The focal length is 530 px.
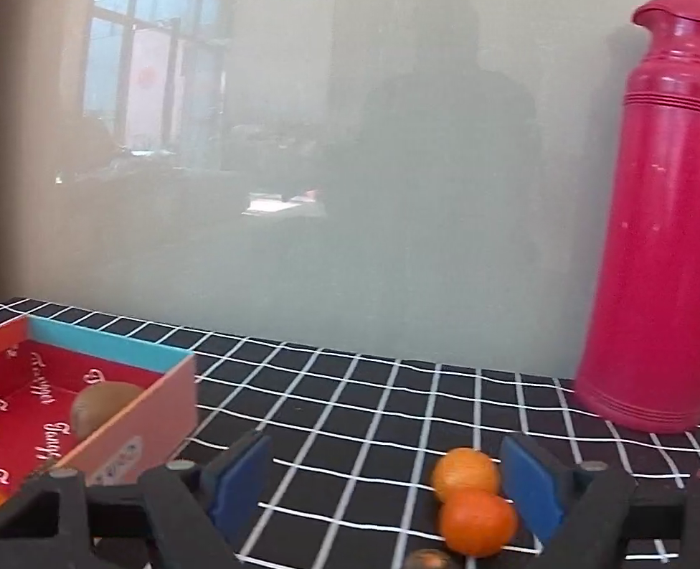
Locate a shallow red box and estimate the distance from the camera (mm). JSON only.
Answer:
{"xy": [152, 402], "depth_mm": 287}

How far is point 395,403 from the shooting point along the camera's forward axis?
419 mm

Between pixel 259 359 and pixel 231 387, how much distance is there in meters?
0.063

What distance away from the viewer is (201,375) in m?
0.438

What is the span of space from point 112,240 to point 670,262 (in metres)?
0.585

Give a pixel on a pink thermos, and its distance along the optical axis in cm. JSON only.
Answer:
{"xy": [680, 215], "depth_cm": 35.7}

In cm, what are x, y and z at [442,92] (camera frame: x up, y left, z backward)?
(18.6, -8.7, -48.5)

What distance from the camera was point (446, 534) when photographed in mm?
247

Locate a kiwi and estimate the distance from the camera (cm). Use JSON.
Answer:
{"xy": [98, 405], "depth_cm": 29.1}

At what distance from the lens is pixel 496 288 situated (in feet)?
1.678

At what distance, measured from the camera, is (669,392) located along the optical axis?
0.375 m

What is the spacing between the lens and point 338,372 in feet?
1.542

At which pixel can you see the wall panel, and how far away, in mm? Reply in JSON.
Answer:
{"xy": [400, 115], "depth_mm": 498}

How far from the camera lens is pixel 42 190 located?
0.607 meters

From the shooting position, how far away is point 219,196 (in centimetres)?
55.6

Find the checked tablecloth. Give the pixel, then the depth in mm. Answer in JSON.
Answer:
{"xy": [371, 402], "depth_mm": 421}

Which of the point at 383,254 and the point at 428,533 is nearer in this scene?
the point at 428,533

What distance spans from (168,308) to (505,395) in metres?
0.384

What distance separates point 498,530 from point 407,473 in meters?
0.096

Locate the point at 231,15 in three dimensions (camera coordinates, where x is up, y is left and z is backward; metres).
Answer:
(0.289, 0.131, -0.512)

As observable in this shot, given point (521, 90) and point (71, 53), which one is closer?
point (521, 90)

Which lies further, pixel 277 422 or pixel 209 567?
pixel 277 422
